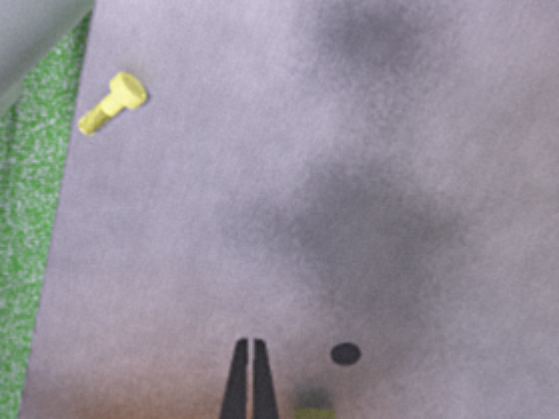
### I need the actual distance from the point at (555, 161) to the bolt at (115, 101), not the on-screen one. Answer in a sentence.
Going straight from the point at (555, 161) to the bolt at (115, 101) covers 11.4 inches.

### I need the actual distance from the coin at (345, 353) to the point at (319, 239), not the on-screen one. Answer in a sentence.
Going straight from the coin at (345, 353) to the point at (319, 239) covers 4.6 inches.

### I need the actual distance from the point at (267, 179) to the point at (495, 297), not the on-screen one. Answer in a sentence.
Going straight from the point at (267, 179) to the point at (495, 297) covers 8.0 inches.

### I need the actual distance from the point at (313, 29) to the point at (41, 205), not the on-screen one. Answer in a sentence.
Going straight from the point at (313, 29) to the point at (41, 205) covers 43.9 inches.

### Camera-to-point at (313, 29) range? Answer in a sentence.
The depth of the point at (313, 29) is 13.2 inches.

